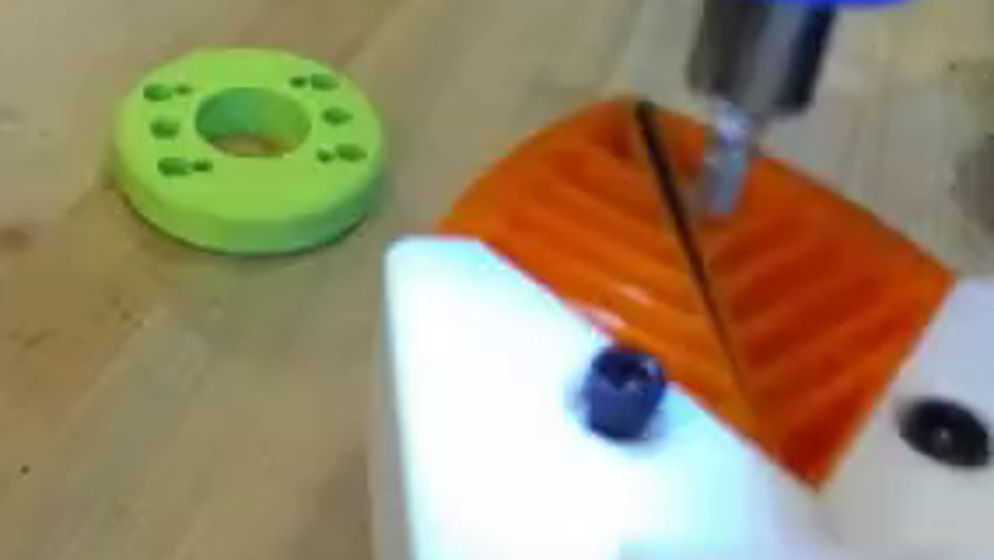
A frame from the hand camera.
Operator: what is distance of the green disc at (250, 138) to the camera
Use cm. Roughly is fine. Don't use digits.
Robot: forty-three centimetres
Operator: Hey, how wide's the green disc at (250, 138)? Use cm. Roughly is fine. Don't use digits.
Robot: eight centimetres
